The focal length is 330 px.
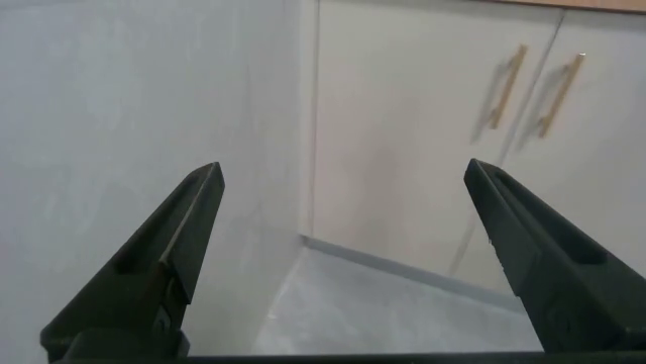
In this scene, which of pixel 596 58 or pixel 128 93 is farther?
pixel 596 58

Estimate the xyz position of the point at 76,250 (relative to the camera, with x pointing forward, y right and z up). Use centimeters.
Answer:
(31.2, -24.1, -6.0)

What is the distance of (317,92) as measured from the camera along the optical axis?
0.716 meters

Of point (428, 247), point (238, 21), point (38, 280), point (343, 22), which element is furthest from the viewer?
point (428, 247)

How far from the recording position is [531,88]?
575mm

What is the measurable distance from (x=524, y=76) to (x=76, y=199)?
67.6cm

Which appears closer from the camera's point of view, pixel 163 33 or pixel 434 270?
pixel 163 33

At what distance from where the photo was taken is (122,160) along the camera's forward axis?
1.108ft

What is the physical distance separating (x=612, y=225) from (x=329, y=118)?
0.638 m

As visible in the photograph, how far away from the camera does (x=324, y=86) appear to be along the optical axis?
0.703m

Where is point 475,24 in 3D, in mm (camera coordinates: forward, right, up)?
(547, 259, 277)

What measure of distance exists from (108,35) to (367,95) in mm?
489

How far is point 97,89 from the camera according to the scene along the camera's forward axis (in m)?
0.291

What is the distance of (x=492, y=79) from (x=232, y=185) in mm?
502

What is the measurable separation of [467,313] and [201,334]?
73.5 cm

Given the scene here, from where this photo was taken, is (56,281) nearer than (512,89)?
Yes

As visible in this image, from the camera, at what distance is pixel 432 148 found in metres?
0.700

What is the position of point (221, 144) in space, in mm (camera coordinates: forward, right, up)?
(504, -158, 68)

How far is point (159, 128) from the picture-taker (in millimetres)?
376

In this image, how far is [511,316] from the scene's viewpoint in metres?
0.936

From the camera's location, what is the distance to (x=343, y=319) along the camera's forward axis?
90.9 centimetres

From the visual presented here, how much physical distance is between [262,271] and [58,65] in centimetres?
61.8

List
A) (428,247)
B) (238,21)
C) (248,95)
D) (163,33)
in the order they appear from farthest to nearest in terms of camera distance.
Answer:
(428,247) > (248,95) > (238,21) > (163,33)
